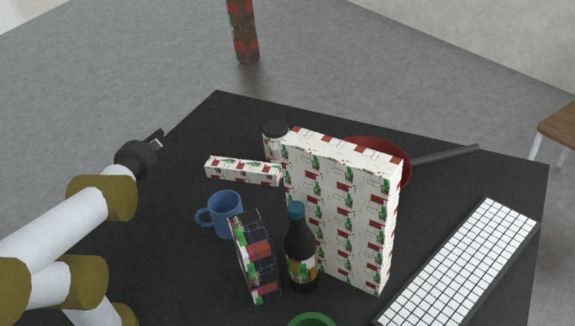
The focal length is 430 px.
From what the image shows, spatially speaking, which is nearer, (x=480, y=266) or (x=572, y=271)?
(x=480, y=266)

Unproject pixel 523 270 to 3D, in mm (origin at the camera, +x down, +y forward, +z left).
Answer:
(217, 873, -478)

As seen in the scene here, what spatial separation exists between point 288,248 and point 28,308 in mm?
414

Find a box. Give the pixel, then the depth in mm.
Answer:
(344, 204), 733 mm

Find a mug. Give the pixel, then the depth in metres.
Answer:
(221, 206), 1.024 metres

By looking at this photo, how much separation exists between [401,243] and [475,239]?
0.152 m

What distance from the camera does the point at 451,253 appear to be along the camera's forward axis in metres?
0.897

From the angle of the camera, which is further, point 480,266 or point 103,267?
point 480,266

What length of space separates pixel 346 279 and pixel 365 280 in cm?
4.8

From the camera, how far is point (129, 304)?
0.894 metres

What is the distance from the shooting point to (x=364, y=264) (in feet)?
2.660

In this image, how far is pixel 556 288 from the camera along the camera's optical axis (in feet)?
6.068

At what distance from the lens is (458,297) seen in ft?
2.697

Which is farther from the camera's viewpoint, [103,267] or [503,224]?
[503,224]

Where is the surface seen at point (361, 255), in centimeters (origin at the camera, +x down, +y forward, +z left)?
(17.2, 79.9, -13.7)

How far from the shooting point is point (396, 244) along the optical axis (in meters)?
0.947

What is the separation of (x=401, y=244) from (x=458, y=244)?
0.385ft

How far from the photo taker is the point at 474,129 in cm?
269.4

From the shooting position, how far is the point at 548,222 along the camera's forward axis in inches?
83.31
